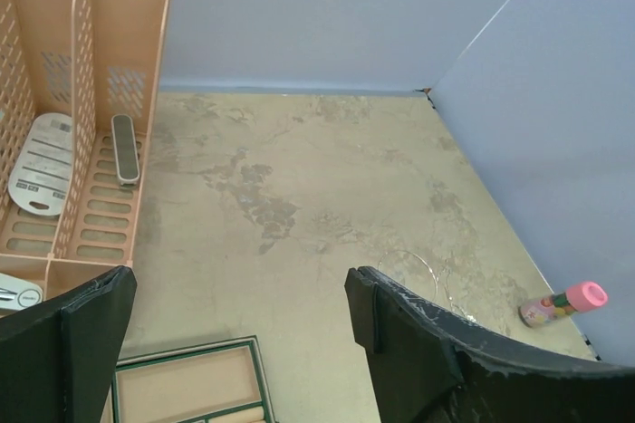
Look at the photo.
Q1. After spinning the image a half circle, would the white stapler at (14, 293) lie left or right of centre?
A1. right

Q2. To slip past the white stapler at (14, 293) without contact, should the gripper travel along the left or right part of the frame?
A2. right

